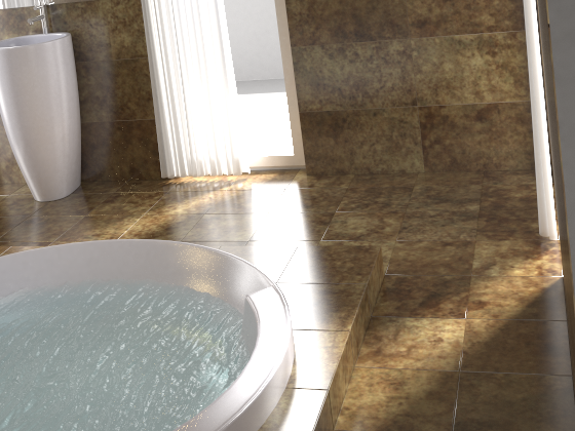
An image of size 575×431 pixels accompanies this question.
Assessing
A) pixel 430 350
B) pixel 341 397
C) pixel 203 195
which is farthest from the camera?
pixel 203 195

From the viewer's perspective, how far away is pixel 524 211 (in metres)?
4.11

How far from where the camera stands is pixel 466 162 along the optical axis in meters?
4.67

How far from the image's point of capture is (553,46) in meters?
0.66

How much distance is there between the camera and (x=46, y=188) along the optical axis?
196 inches

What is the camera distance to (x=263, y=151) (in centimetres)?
554

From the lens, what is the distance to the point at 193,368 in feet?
9.94

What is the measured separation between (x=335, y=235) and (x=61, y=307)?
1244 mm

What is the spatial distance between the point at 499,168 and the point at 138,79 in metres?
2.01

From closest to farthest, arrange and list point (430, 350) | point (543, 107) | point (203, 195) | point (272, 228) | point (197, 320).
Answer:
point (430, 350) → point (197, 320) → point (543, 107) → point (272, 228) → point (203, 195)

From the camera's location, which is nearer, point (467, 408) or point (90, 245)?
point (467, 408)

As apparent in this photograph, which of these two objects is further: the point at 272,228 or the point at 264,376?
the point at 272,228

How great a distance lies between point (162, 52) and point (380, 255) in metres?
1.91

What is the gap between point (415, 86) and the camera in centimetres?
459

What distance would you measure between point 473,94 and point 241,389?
2422mm

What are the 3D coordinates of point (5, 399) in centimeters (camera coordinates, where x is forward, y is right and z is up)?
(299, -89, -56)

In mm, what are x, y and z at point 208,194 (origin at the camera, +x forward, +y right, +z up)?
(4825, -417, 112)

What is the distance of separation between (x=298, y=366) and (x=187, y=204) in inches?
77.9

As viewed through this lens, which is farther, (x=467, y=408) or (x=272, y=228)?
(x=272, y=228)

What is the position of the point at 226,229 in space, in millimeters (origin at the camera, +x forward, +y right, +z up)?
(4330, -289, -60)

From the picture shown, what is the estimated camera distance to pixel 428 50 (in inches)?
177

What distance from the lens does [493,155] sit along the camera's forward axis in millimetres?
4619

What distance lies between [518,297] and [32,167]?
8.99 ft
